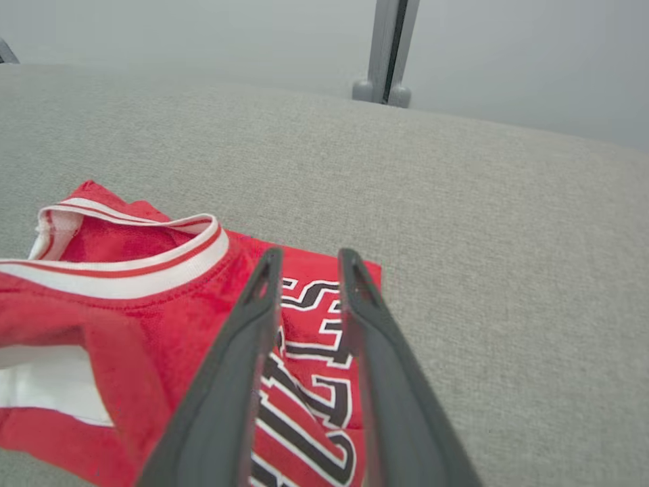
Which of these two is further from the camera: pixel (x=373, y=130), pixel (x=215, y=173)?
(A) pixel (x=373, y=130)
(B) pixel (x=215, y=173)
A
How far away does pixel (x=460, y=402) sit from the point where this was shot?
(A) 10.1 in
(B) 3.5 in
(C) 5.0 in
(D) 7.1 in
D
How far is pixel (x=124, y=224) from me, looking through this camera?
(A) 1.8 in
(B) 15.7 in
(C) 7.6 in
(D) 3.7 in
C
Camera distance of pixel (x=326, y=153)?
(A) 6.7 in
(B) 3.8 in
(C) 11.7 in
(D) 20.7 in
C
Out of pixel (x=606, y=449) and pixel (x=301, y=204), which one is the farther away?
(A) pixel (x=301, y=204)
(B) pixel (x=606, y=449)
A
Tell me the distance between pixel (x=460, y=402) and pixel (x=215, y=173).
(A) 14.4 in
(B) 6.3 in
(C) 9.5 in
C
